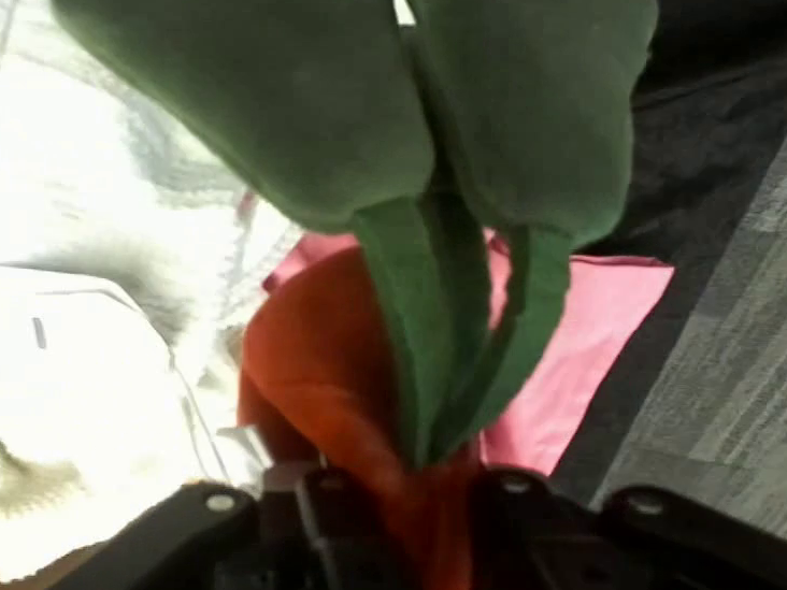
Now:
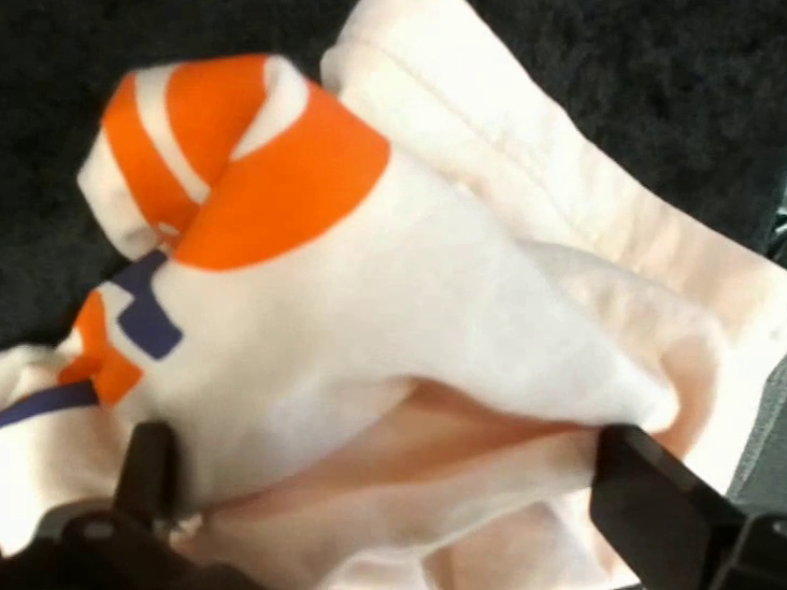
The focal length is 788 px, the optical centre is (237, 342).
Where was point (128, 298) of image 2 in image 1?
out of view
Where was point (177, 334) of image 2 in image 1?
out of view
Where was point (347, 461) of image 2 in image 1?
out of view
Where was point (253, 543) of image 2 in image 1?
out of view
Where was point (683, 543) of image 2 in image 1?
on the gripper
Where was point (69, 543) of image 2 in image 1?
on the gripper
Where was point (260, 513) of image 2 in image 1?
out of view
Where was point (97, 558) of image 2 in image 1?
on the gripper
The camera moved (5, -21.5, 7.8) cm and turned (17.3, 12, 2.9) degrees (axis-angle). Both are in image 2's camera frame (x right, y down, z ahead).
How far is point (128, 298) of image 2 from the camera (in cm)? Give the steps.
Same point in image 1: out of view, so can't triangulate
Depth by eye ~ 15.2 cm
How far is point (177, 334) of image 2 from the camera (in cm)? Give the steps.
Same point in image 1: out of view, so can't triangulate
Depth by eye ~ 14.6 cm
